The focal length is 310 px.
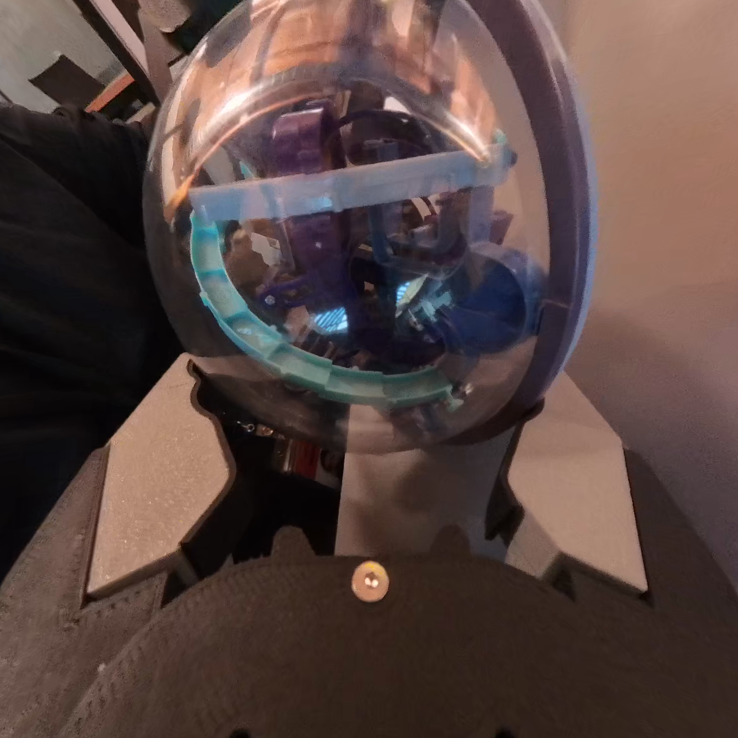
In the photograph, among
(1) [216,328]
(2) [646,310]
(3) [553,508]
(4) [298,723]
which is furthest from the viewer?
(2) [646,310]

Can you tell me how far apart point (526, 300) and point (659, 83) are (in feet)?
0.939

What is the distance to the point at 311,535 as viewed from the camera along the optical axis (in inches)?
13.08

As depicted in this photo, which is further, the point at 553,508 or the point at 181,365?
the point at 181,365

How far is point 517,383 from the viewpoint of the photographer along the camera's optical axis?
0.280ft

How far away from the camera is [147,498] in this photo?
0.217 feet

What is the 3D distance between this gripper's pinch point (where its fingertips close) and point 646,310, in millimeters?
140

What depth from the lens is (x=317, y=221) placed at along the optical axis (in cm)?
7.6

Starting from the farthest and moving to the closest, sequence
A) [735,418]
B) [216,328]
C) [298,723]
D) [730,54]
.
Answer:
[730,54] → [735,418] → [216,328] → [298,723]

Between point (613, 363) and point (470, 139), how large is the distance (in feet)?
0.447

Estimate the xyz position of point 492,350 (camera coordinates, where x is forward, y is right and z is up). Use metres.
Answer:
(0.082, 0.033, 0.005)

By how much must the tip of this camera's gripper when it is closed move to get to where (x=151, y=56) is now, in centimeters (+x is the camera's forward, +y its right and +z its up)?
(1.3, -11.6, 15.3)

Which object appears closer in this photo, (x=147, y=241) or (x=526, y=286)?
(x=526, y=286)

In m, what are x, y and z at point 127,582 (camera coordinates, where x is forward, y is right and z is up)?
(0.053, -0.041, -0.037)

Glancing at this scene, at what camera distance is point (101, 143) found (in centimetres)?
29.1

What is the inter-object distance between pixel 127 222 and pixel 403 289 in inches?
13.91

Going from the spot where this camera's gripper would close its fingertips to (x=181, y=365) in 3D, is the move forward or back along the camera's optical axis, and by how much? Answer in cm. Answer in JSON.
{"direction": "back", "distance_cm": 4.3}

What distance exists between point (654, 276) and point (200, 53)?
21.0cm

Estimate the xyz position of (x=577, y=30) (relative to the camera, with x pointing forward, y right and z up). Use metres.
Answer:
(0.288, 0.194, 0.315)

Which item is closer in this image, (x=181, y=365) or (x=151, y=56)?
(x=181, y=365)

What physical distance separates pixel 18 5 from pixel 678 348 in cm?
506.1

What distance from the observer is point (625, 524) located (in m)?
0.062

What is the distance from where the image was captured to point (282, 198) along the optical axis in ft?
0.225

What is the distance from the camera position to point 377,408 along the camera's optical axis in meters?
0.094

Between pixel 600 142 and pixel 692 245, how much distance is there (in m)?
0.109

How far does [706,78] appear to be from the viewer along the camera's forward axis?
0.662 ft

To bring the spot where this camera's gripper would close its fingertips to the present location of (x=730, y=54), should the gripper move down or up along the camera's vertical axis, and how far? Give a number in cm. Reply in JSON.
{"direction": "up", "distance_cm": 19.1}
